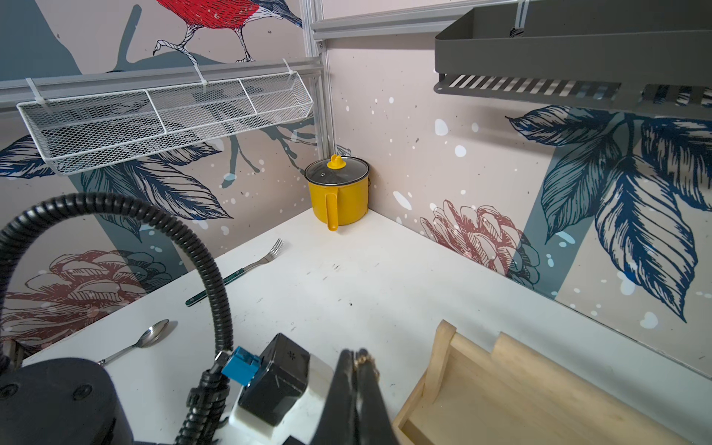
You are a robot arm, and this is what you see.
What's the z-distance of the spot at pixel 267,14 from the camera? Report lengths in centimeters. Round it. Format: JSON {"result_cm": 55}
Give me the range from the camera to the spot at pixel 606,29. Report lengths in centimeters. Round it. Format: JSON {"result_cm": 28}
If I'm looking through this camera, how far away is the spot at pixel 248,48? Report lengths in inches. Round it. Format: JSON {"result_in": 22}
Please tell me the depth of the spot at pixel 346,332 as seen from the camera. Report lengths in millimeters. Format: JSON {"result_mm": 428}
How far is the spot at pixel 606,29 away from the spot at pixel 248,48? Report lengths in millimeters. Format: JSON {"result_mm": 603}
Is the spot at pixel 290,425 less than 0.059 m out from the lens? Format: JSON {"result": false}
